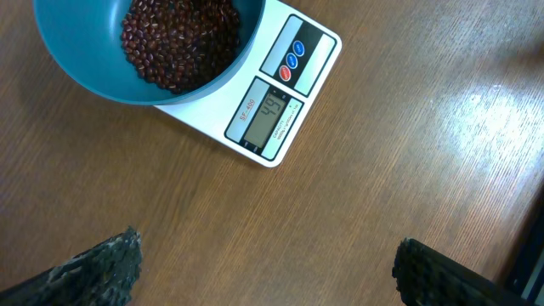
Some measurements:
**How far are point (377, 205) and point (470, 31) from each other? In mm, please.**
214

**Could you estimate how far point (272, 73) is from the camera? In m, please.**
0.274

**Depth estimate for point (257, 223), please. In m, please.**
0.285

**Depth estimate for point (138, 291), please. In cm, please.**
28.2

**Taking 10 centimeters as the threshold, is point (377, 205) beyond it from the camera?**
Yes.

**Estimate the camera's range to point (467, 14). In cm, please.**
29.7

